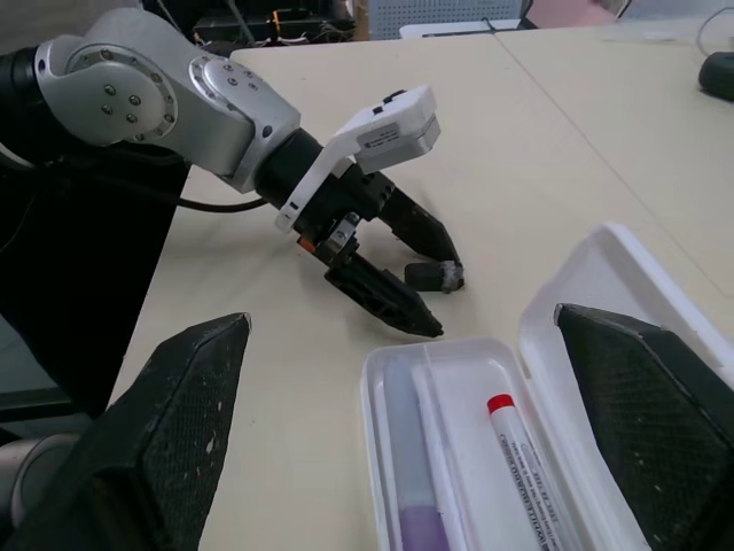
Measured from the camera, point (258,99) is 26.3 cm away.
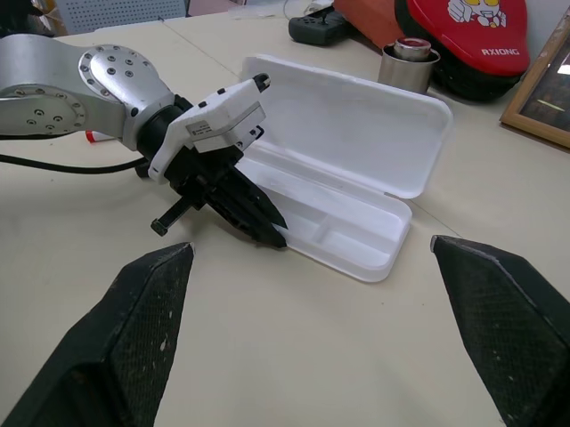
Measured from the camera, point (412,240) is 30.7 cm away.
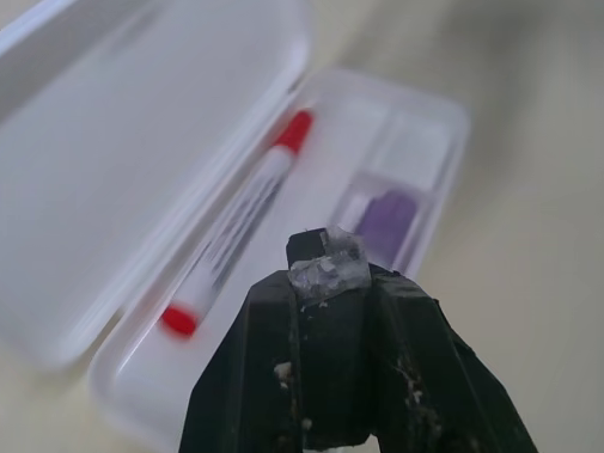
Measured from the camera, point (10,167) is 13.2 cm away.
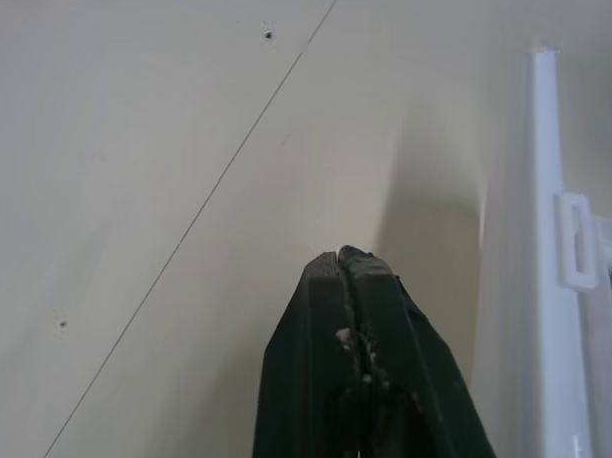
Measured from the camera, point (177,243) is 21.3 cm away.
